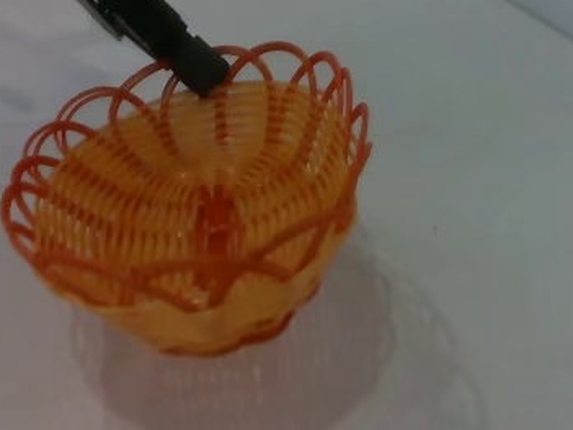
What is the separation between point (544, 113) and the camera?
0.547 m

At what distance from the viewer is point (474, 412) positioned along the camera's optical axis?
347 mm

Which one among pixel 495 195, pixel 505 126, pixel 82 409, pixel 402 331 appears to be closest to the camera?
pixel 82 409

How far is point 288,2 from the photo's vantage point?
2.217 ft

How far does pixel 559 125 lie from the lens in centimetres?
53.6

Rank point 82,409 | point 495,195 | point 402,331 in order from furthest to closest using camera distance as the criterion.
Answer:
point 495,195
point 402,331
point 82,409

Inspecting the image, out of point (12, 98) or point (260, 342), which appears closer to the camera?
point (260, 342)

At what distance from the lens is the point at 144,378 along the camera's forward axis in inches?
14.11

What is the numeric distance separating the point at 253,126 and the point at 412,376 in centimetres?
12.4

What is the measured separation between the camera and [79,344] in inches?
14.68

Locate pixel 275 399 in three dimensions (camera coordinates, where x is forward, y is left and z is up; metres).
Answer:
(0.351, 0.004, -0.065)

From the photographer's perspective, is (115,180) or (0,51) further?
(0,51)

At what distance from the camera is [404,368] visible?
366 millimetres

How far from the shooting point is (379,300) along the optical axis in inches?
15.73

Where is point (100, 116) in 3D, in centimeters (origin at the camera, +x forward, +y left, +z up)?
(52.3, 9.8, 5.2)

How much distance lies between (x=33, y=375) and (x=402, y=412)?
132 millimetres

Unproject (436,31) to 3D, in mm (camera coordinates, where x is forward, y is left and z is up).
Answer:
(643, -98, 120)

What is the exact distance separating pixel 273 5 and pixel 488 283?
12.81 inches

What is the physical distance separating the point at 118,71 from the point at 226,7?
12.1 centimetres

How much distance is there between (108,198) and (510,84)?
287 millimetres

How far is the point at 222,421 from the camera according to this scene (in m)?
0.342

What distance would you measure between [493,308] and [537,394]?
0.050m

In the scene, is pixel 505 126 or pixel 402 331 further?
pixel 505 126
